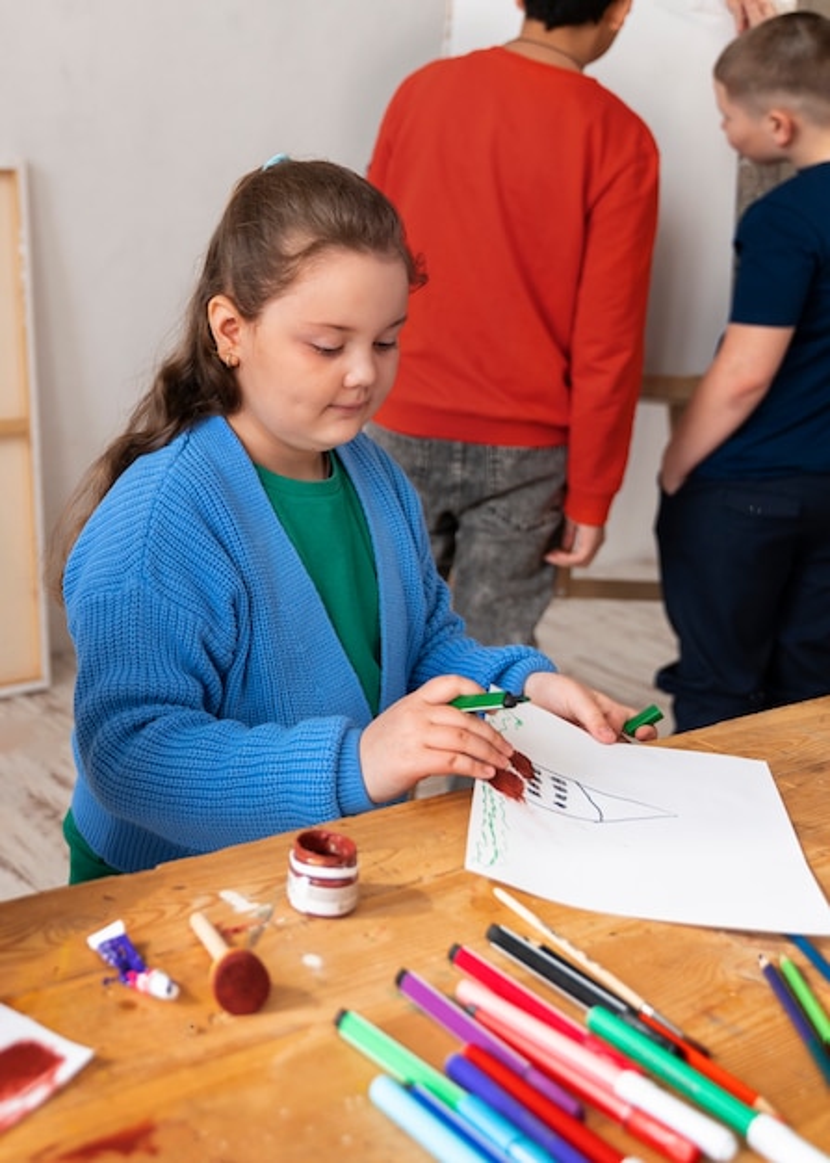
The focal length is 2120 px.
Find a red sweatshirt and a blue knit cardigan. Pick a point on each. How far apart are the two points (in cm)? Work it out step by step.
Red sweatshirt: pixel (522, 261), depth ≈ 254.8 cm
Blue knit cardigan: pixel (236, 653), depth ≈ 160.2 cm
Offset across the image ≈ 51.2 cm
Depth offset = 254.8 - 160.2 = 94.6 cm
Total distance = √(offset across the image² + depth offset²) = √(51.2² + 94.6²) = 107.6 cm
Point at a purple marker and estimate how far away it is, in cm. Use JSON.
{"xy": [481, 1039], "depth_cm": 112.3}
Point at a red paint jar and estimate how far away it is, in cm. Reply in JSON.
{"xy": [322, 874], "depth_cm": 123.1}
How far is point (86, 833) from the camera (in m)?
1.711
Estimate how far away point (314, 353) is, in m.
1.575
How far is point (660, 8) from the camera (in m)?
2.986
